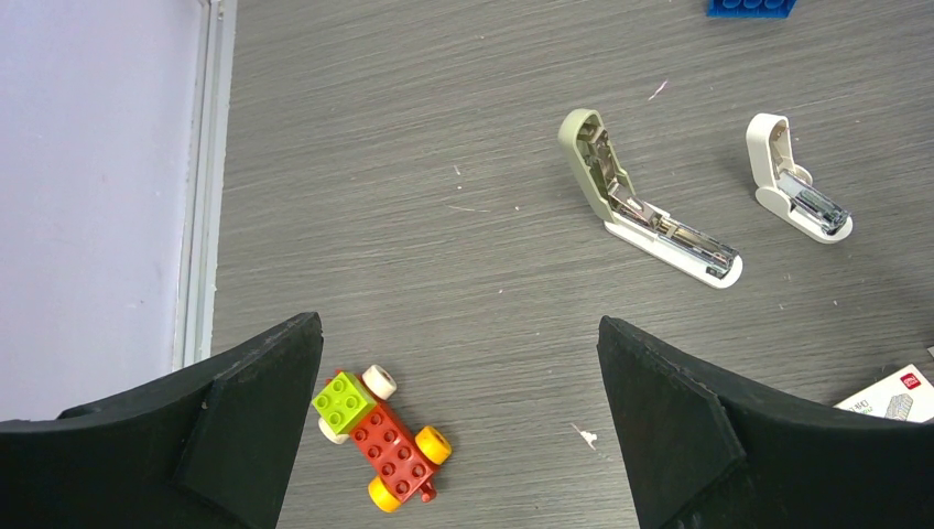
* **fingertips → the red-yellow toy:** 8.7 inches
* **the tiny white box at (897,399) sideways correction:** right: 10.7 inches
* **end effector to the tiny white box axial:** 1.7 inches
